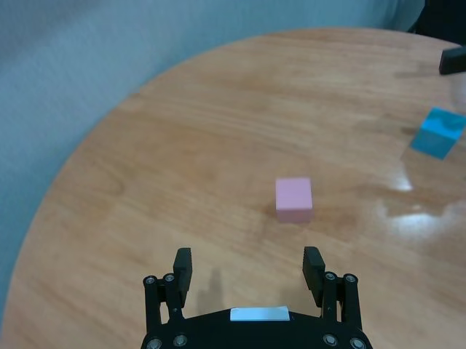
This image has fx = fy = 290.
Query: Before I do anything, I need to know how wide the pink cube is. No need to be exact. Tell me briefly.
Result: 3 cm, roughly.
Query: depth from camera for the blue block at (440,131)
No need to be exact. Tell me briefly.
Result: Roughly 25 cm.
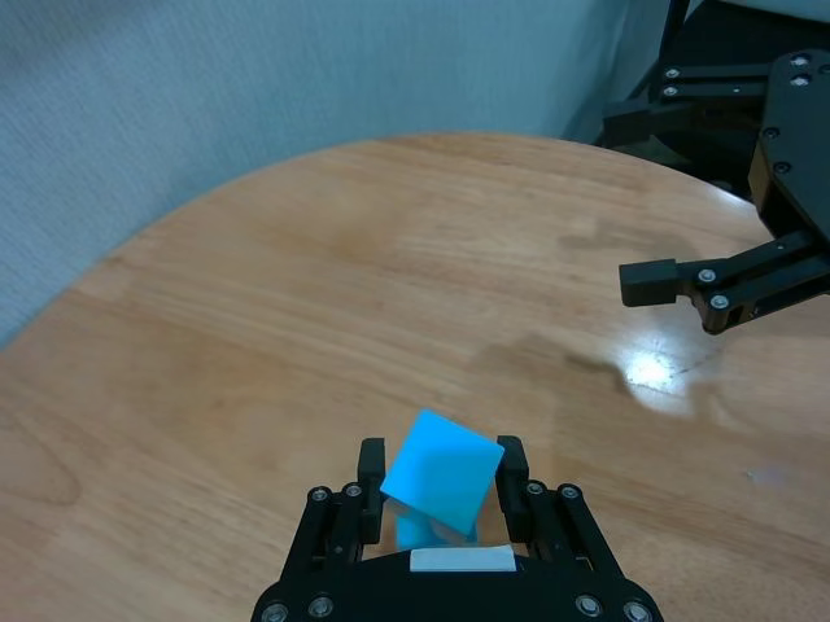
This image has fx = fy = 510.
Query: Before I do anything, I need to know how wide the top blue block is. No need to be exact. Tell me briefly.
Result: 3 cm, roughly.
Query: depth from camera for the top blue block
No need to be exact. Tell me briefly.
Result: Roughly 15 cm.
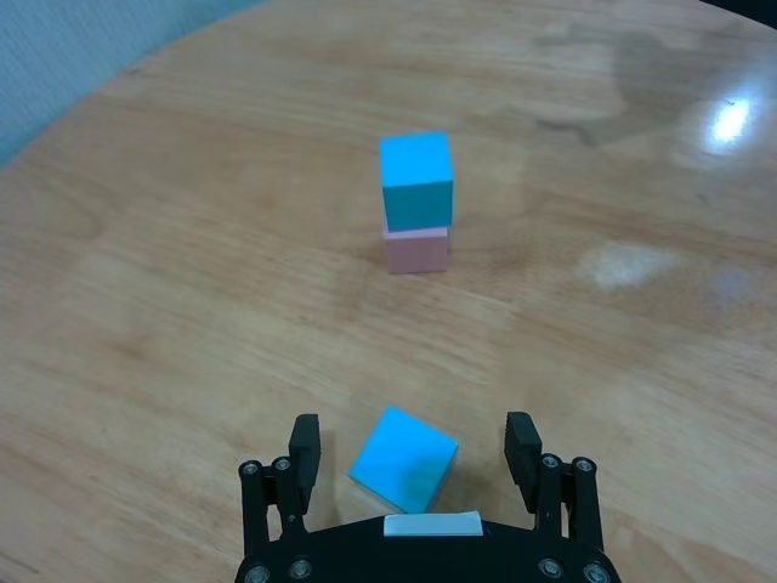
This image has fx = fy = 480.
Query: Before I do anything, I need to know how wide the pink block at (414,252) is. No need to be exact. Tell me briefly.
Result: 3 cm, roughly.
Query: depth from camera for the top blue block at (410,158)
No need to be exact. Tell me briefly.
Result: Roughly 21 cm.
